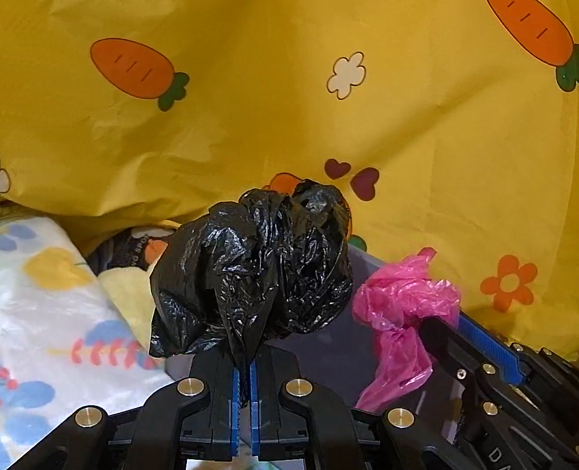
Give the depth of point (220,45) relative to the camera.
Answer:
44 cm or so.
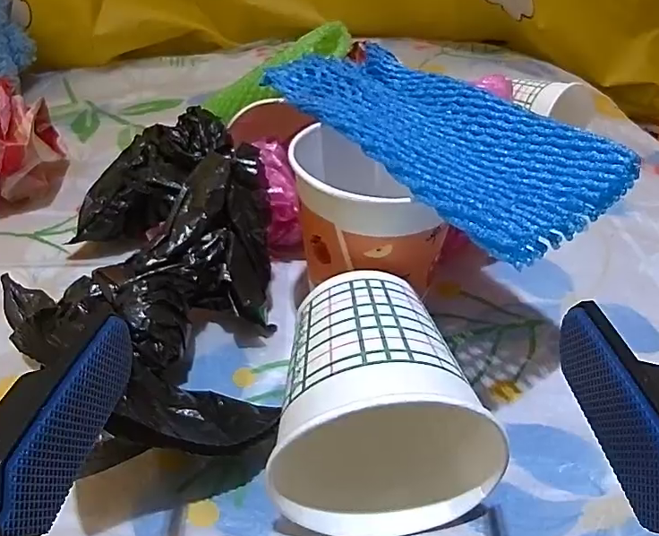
Give the depth of point (258,316) relative to the camera.
Answer:
23 cm or so.
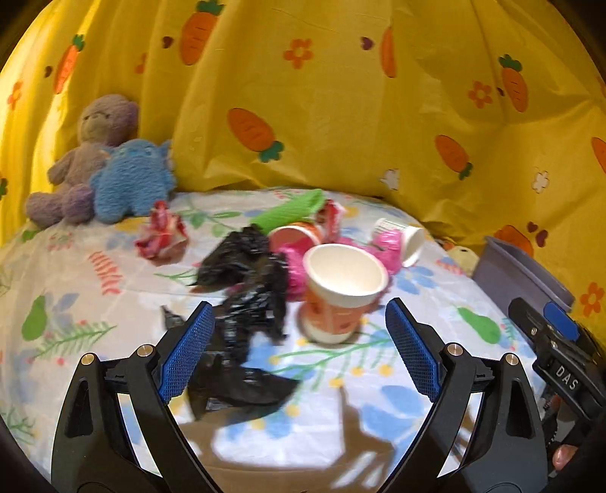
Give the depth of point (381,390) relative to the camera.
Answer:
17 cm or so.
